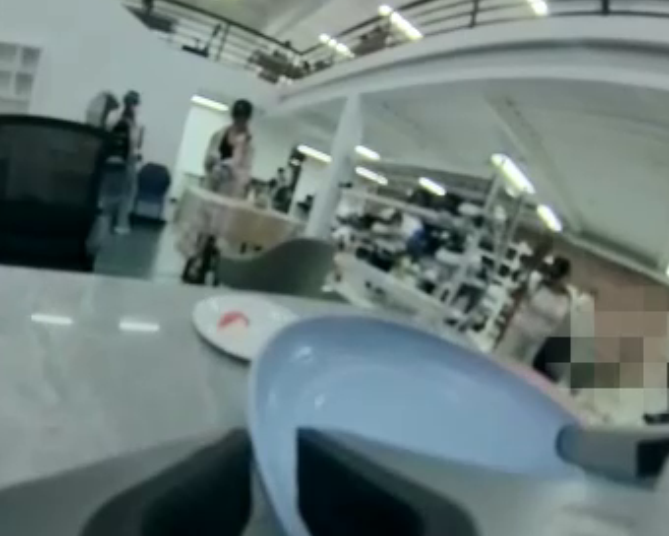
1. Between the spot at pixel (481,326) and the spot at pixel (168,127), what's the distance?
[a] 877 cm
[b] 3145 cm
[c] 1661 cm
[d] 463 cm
d
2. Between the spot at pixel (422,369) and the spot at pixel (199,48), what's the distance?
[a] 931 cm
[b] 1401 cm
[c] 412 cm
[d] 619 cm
d
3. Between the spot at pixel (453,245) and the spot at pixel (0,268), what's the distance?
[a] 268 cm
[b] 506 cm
a
